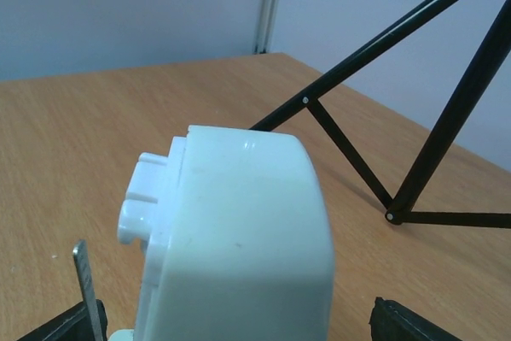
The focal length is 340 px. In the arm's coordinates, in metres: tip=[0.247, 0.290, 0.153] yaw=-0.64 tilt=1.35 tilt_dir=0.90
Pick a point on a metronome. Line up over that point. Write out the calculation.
Metronome: pixel (238, 272)
Spot straight below the gripper: (237, 320)
Offset right in the picture ~ -0.008 m
Offset up in the picture ~ -0.023 m, after correcting for the viewing angle (in raw pixels, the point is above the landing spot)
Picture right, in the arm's axes = (cos(yaw), sin(yaw)) = (cos(-0.64), sin(-0.64)) = (0.802, -0.597)
Picture up, in the arm's axes = (-sin(yaw), cos(yaw)) = (0.597, 0.802)
Move = offset right * picture right + offset up * picture up = -0.008 * (0.802, -0.597) + (-0.023) * (0.597, 0.802) = (-0.020, -0.014) m
New position = tip + move = (0.247, 0.290) + (-0.020, -0.014) = (0.227, 0.276) m
Length of the move = sqrt((-0.020)**2 + (-0.014)**2) = 0.024 m
Lined up already (within 0.02 m)? 0.024 >= 0.02, so no
